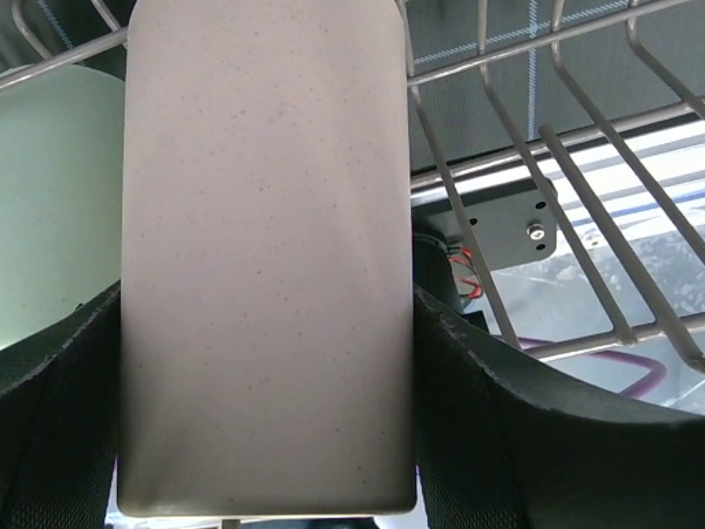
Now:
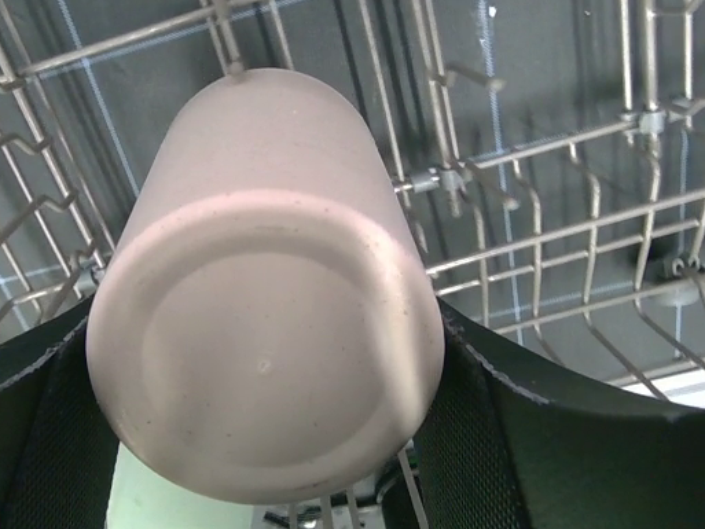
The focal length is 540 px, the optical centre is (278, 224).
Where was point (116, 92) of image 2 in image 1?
out of view
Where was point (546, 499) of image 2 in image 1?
on the gripper
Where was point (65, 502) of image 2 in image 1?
on the gripper
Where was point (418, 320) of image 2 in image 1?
moved
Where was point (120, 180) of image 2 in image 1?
out of view
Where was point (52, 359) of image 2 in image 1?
on the gripper
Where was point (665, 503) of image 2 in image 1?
on the gripper
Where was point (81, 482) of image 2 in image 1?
on the gripper
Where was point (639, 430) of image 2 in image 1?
on the gripper
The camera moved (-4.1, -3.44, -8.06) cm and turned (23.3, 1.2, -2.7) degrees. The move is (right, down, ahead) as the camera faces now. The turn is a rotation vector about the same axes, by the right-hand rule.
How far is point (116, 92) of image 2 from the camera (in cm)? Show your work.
In image 1: out of view, so can't triangulate
Depth ≈ 29.1 cm
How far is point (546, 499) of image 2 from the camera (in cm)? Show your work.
In image 1: it moves with the camera, so can't triangulate
Depth ≈ 6.8 cm
